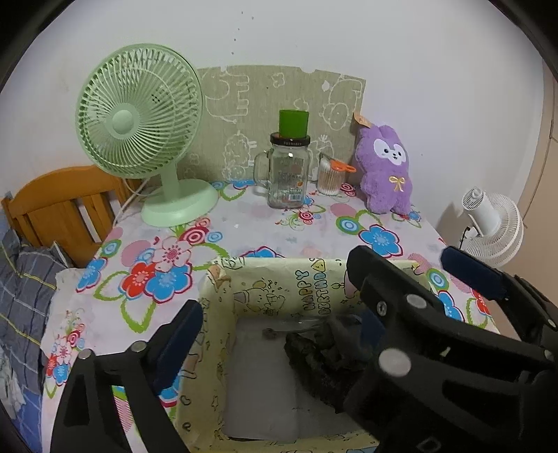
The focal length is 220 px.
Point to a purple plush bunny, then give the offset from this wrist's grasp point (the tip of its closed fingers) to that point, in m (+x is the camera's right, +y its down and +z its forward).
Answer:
[385,167], offset (0.222, -0.195, 0.265)

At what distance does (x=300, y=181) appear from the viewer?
0.38 m

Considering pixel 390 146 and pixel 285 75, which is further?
pixel 390 146

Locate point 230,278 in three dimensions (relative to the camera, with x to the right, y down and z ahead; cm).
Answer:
(-4.3, 3.0, 17.7)

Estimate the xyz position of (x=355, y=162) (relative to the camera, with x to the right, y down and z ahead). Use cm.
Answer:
(17.9, -19.5, 47.2)

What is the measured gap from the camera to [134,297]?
23.9 centimetres

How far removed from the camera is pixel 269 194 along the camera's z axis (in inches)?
15.97

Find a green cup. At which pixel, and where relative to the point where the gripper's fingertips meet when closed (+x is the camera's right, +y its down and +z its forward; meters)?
[294, 124], offset (0.022, -0.234, 0.189)

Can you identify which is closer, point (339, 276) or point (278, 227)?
point (339, 276)

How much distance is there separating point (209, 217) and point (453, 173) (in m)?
0.76

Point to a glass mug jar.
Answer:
[288,174]

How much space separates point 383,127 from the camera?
42.5 cm

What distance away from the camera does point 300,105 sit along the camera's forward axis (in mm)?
407

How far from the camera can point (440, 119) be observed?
0.41 m

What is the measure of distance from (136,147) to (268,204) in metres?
0.27

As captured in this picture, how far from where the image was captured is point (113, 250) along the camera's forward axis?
300mm

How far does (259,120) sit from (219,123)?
92 mm

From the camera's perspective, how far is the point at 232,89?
14.45 inches

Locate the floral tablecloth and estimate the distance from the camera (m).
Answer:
[272, 227], 0.372 m

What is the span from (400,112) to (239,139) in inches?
16.35

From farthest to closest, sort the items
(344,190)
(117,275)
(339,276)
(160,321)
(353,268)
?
(344,190)
(117,275)
(160,321)
(339,276)
(353,268)

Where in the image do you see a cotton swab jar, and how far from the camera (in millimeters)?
(330, 176), 442 millimeters

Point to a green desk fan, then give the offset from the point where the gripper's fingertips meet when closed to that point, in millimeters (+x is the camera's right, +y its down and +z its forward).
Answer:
[140, 139], offset (-191, -175, 89)
